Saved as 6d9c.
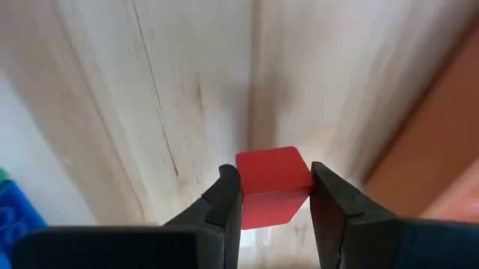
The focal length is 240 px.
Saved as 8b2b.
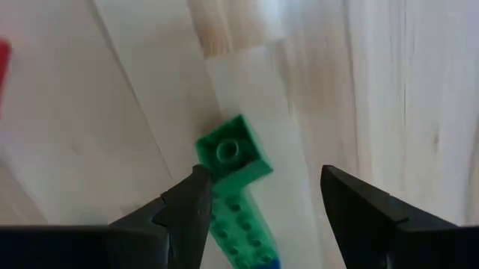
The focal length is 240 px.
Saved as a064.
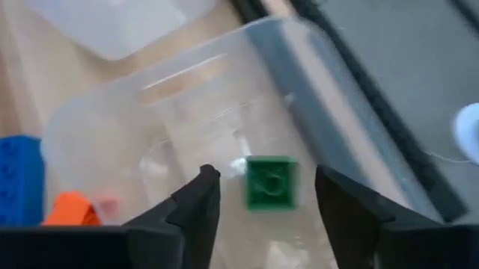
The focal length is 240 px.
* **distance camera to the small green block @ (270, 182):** 15.6 centimetres
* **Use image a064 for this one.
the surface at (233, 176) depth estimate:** 18.0 centimetres
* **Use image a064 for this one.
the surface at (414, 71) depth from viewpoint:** 20.0 centimetres
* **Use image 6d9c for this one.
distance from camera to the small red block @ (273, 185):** 9.4 centimetres
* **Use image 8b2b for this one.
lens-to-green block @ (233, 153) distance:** 12.6 centimetres
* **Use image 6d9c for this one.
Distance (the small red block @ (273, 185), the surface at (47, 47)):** 11.6 centimetres
